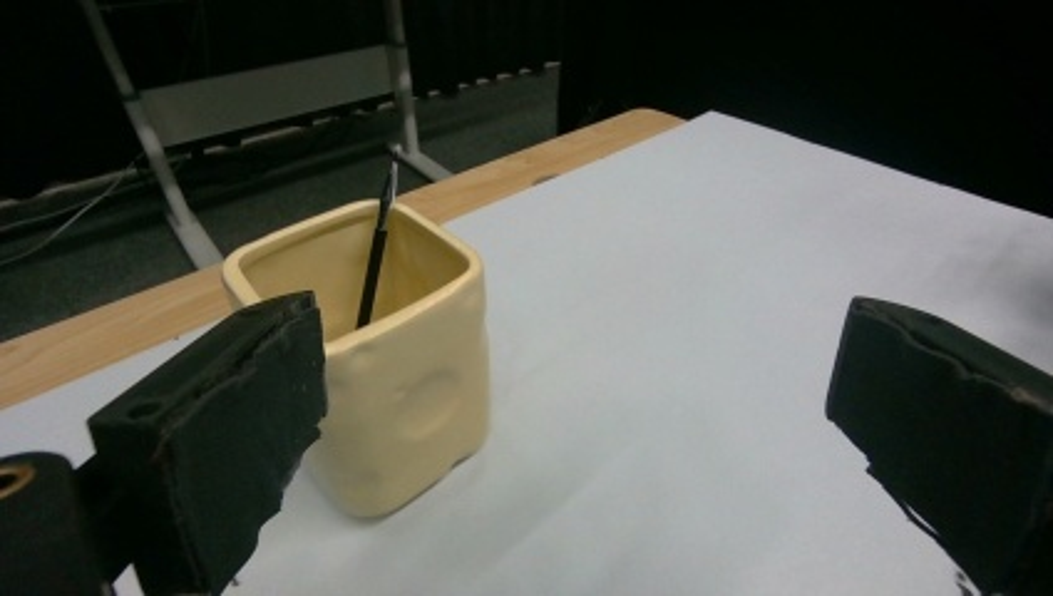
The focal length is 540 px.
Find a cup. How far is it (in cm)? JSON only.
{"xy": [386, 373], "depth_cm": 19.0}
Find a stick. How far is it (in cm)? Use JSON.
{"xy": [376, 249], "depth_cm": 24.0}
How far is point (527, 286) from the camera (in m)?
0.378
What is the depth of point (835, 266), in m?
0.404
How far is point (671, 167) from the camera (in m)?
0.526
